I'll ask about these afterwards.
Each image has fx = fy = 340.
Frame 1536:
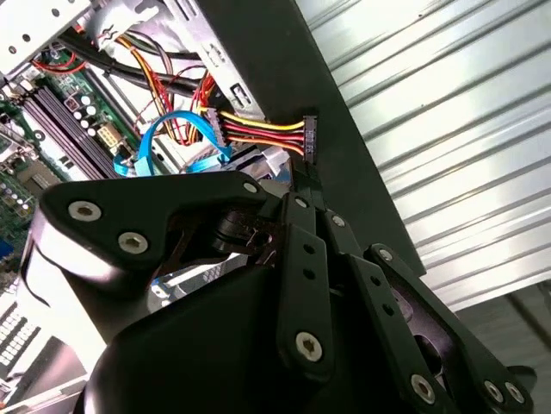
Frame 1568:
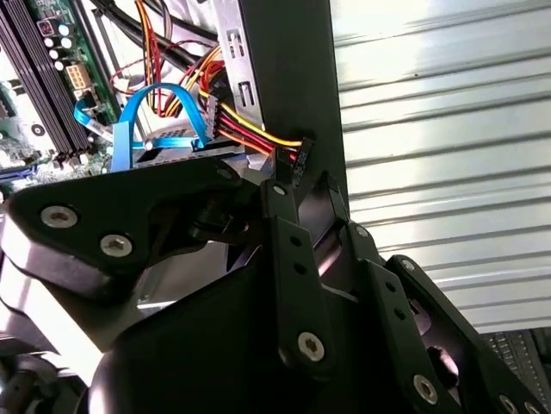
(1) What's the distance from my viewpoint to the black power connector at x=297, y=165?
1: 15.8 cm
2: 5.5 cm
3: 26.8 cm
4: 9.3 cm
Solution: 1: 15.8 cm
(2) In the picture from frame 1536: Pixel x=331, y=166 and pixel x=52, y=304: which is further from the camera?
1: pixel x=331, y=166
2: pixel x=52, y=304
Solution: 1: pixel x=331, y=166
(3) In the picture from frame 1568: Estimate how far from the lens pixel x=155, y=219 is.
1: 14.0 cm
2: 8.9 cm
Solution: 2: 8.9 cm
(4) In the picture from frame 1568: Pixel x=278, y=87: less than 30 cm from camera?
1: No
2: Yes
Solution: 2: Yes
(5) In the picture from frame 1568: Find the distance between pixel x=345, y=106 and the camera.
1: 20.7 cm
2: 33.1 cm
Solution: 2: 33.1 cm
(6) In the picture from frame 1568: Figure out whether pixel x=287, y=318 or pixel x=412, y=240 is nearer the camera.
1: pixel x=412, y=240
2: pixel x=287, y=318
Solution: 2: pixel x=287, y=318
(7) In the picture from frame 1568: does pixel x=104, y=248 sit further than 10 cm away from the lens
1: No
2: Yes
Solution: 1: No
